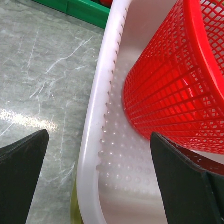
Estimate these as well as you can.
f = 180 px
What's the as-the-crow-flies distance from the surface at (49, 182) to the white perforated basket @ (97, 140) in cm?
About 20 centimeters
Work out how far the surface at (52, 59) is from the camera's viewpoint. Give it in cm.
About 35 centimeters
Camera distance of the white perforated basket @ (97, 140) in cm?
About 16 centimeters
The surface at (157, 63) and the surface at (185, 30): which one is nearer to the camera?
The surface at (185, 30)
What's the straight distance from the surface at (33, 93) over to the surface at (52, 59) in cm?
About 8 centimeters
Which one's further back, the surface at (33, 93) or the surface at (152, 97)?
The surface at (33, 93)
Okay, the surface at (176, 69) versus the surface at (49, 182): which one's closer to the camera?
The surface at (176, 69)
